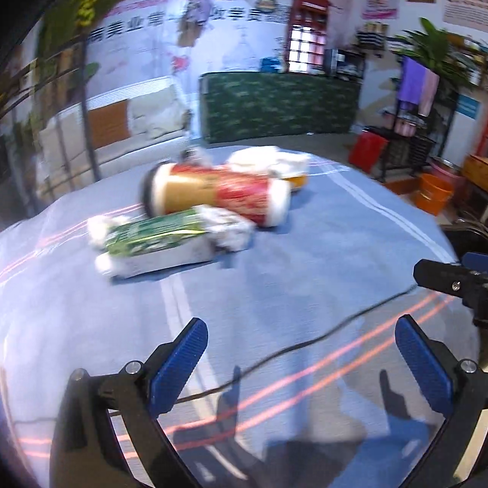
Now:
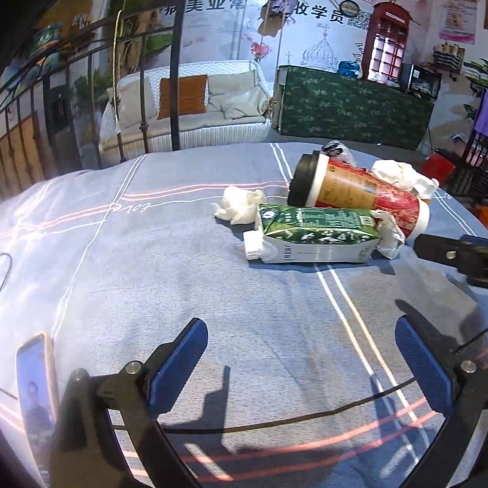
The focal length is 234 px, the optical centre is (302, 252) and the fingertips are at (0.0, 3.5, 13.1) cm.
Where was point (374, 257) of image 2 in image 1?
[221, 252]
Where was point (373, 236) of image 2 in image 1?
[197, 233]
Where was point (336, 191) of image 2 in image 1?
[177, 196]
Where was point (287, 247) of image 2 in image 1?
[129, 261]
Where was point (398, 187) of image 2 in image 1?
[250, 173]
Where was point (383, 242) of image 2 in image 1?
[221, 236]
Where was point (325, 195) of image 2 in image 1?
[170, 203]
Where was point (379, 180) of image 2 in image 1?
[225, 172]
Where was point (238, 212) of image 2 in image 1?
[97, 238]
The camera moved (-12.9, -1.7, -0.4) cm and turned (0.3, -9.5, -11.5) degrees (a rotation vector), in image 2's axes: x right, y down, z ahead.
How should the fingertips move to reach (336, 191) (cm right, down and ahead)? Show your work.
In image 1: (177, 196)
Lens distortion: too large to triangulate
Depth by eye ≈ 26.1 cm
Right of the camera ≈ 3.9 cm
Down from the camera ≈ -7.0 cm
From the fingertips = (right, down, depth) - fingertips = (3.9, -7.0, 26.1) - (0.0, 3.5, 13.1) = (3.9, -10.5, 13.0) cm
Between the fingers? no
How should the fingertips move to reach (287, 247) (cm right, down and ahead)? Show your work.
In image 1: (129, 261)
Lens distortion: too large to triangulate
Depth by eye ≈ 21.9 cm
Right of the camera = (x - centre x) * depth / focal length = (287 - 302) * 21.9 / 234 = -1.4 cm
Down from the camera = (y - centre y) * depth / focal length = (247 - 252) * 21.9 / 234 = -0.5 cm
From the fingertips = (right, down, depth) - fingertips = (-1.4, -0.5, 21.9) - (0.0, 3.5, 13.1) = (-1.4, -4.0, 8.8) cm
Between the fingers? no
